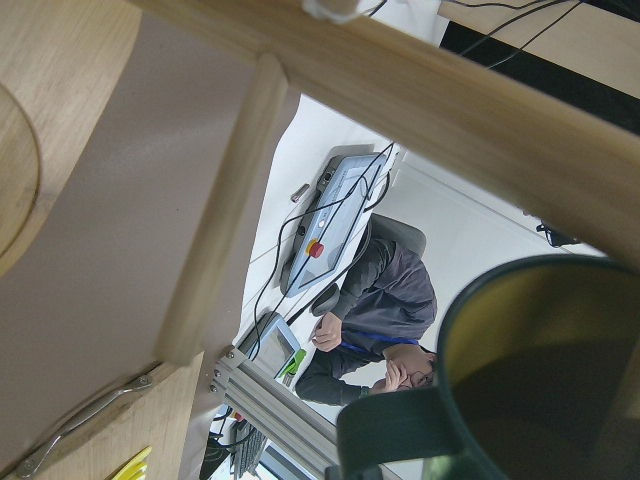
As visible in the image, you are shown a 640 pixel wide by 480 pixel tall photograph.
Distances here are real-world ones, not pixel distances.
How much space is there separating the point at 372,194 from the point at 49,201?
87.3 centimetres

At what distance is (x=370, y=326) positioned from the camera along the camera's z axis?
1.543 m

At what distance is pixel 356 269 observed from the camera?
4.538 ft

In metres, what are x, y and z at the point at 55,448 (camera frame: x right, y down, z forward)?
(-0.203, 0.158, 0.354)

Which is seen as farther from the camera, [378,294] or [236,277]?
[378,294]

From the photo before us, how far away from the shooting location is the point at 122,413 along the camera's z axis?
0.395 metres

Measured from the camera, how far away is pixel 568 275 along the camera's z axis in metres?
0.129

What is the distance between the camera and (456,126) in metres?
0.102

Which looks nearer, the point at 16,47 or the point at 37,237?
the point at 16,47

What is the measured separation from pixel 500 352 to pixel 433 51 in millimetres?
94

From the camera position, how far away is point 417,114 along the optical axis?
106 millimetres

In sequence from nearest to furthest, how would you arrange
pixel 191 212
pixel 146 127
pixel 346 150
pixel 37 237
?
1. pixel 37 237
2. pixel 146 127
3. pixel 191 212
4. pixel 346 150

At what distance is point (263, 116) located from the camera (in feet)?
0.390

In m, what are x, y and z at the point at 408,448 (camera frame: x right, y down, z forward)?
(0.021, 0.049, 0.110)

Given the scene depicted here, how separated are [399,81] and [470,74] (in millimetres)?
16

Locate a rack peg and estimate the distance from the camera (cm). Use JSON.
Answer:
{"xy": [231, 210], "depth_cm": 11.3}

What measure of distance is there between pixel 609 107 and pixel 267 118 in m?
1.137

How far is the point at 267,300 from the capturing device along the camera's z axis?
0.898 m
